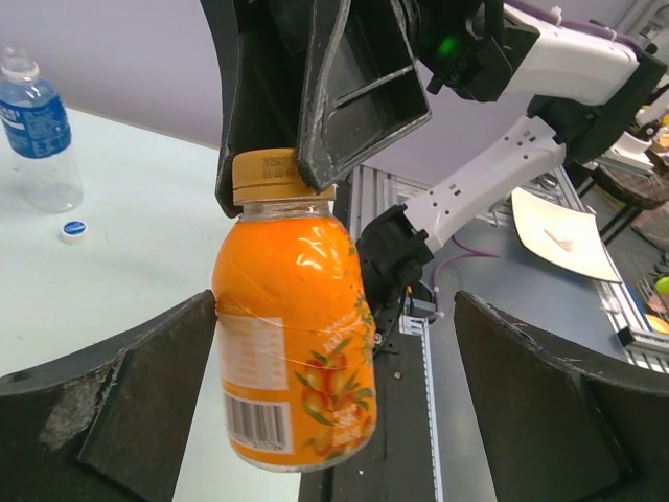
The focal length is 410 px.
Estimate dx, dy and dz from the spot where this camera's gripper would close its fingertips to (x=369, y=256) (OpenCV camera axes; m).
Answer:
(0.042, -0.014, 0.375)

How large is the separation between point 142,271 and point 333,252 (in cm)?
45.6

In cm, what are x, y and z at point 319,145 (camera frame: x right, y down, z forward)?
(-0.7, -3.8, 14.4)

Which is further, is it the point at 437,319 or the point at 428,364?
the point at 437,319

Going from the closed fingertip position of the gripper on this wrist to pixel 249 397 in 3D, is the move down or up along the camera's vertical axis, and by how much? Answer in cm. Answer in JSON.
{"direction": "down", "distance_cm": 3.3}

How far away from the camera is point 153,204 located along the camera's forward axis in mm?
605

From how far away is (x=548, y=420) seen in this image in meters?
0.08

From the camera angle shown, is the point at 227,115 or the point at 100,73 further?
the point at 100,73

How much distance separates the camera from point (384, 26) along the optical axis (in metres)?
0.17

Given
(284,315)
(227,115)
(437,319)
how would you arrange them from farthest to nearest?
(437,319), (227,115), (284,315)

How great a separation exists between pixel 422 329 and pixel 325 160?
19.32 inches

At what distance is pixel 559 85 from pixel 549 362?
0.36 meters

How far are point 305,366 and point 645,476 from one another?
0.10 m

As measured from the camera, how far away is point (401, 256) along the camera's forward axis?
1.610ft

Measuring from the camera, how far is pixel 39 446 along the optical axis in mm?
63

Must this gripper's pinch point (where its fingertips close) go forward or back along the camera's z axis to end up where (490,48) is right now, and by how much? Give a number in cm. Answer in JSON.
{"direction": "forward", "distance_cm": 12.2}

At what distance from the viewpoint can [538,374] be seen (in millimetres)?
87

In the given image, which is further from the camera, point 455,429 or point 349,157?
point 455,429

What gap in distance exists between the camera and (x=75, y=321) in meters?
0.46

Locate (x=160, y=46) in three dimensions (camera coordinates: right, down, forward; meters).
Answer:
(-0.298, -0.348, 0.678)

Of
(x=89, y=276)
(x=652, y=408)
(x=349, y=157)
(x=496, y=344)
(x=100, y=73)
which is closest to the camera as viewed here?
(x=652, y=408)

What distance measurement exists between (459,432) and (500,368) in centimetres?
46.3

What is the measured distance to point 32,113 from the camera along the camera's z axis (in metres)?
0.44

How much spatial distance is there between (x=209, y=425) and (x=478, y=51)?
0.42 m

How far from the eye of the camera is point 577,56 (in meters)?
0.34

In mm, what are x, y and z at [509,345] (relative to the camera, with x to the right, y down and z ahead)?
(43, 23, 101)

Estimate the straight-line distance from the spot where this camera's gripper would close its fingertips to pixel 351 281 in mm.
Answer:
10
